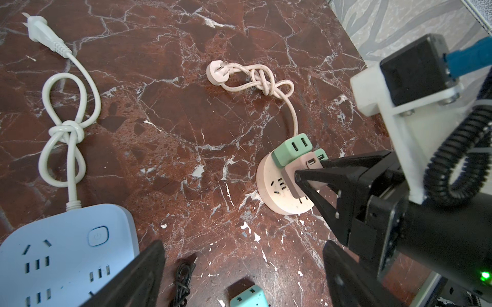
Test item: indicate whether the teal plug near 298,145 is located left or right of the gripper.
right
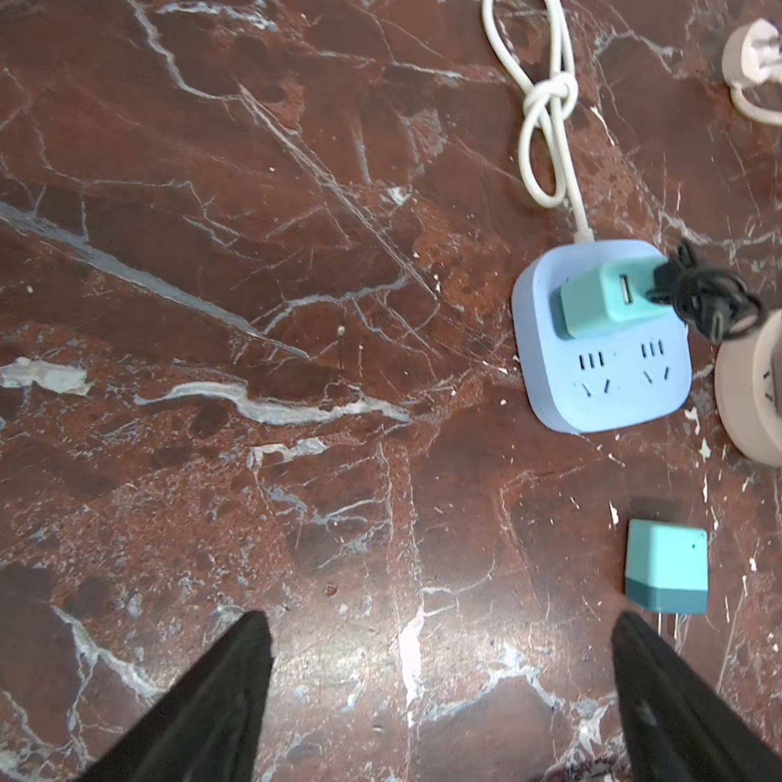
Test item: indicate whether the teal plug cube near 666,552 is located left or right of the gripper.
right
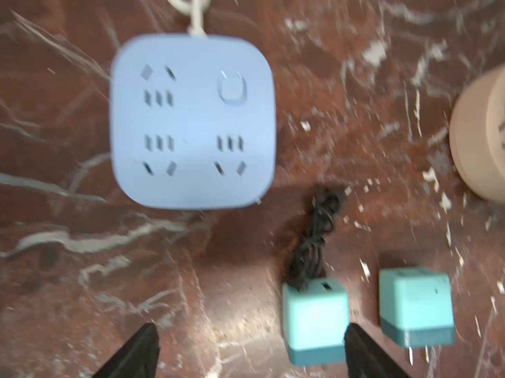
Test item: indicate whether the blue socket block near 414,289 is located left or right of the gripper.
right
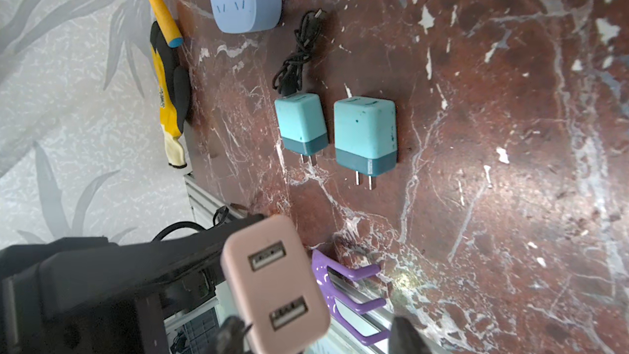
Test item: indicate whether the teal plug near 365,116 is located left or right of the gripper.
right
